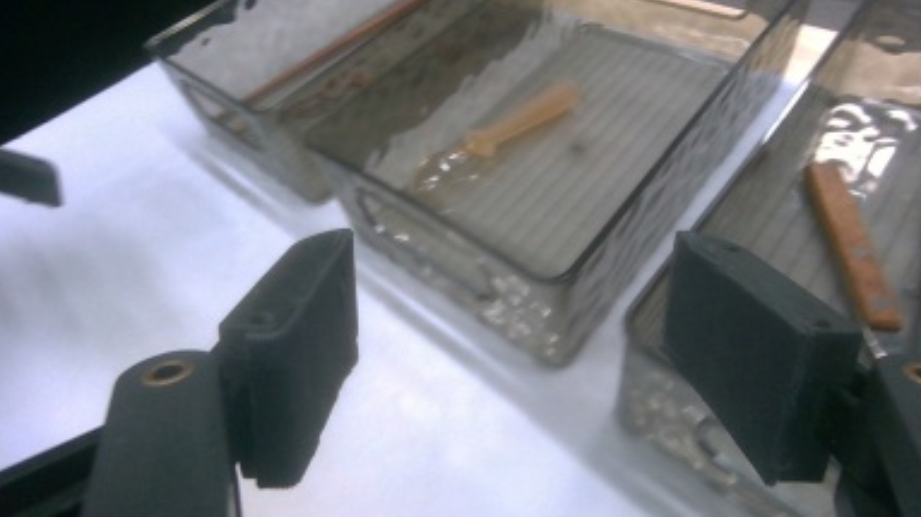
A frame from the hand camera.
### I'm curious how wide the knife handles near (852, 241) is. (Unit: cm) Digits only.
1.9

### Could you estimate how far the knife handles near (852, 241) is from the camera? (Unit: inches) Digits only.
9.6

